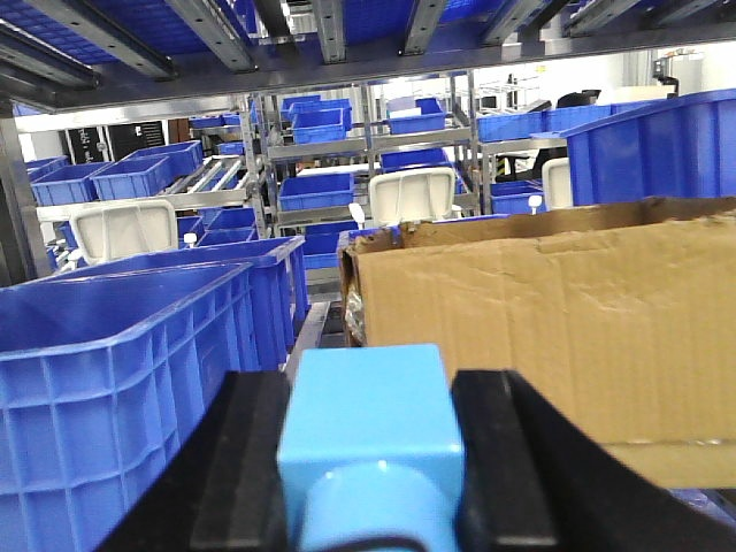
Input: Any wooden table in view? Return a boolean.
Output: False
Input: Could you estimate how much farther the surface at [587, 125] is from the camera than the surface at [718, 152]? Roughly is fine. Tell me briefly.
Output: 10 in behind.
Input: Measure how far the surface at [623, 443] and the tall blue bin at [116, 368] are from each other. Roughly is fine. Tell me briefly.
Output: Approximately 13 in.
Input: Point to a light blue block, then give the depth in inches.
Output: [370, 427], 4 in
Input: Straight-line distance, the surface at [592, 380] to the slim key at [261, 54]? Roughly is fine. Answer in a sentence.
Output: This image doesn't seem to have a slim key in it.
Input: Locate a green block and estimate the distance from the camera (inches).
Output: I don't see any green block in this image.
